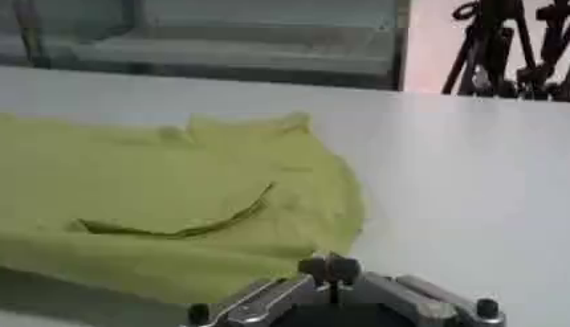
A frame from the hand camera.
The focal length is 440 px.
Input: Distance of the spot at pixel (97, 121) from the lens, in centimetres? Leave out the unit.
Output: 58.5
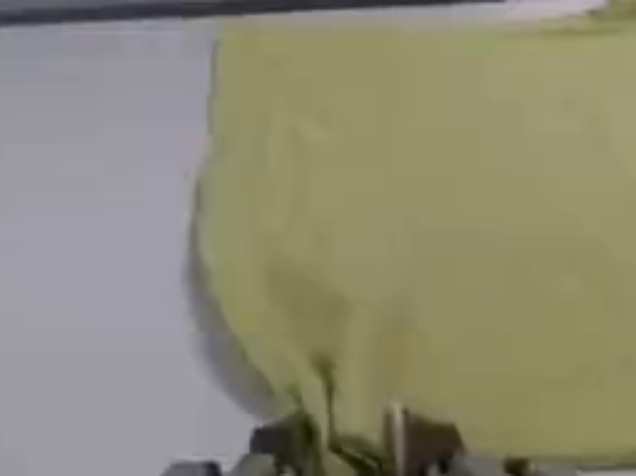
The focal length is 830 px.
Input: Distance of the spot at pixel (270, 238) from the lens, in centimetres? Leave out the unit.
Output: 31.8
